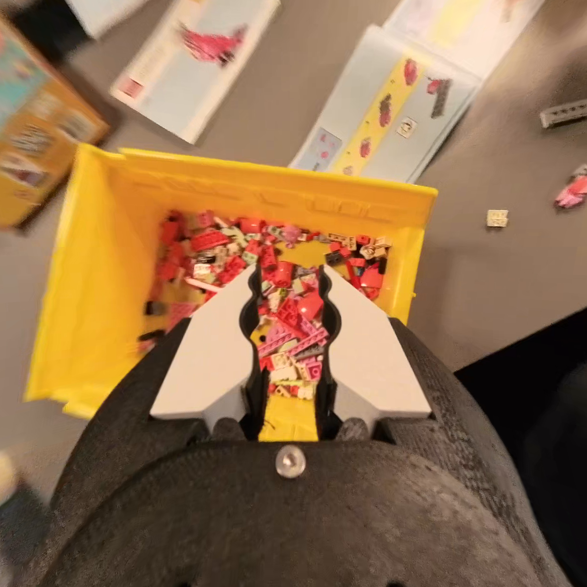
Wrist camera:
Operator: distance point [352, 46] and point [364, 532]
Report lengths in centimeters.
Robot: 40.4 centimetres
Operator: If you measured from the camera, would point [364, 532] or point [12, 22] be closer?
Robot: Point [364, 532]
Operator: Based on this photo, what's the distance between point [393, 358] and point [381, 241] (centimeters)?
Robot: 19.8 centimetres
Operator: What distance separates point [352, 46] from the camera (centimeters)?
Robot: 28.0 centimetres
Operator: Can you tell if point [381, 241] is closer to the camera than point [245, 363]?
Robot: No
Operator: What's the as-the-crow-flies distance from point [245, 363] to point [380, 241] (centimeters)?
Robot: 21.7 centimetres
Operator: Please tell me whether point [380, 241] or point [393, 358] is farther from the camera.
Robot: Point [380, 241]
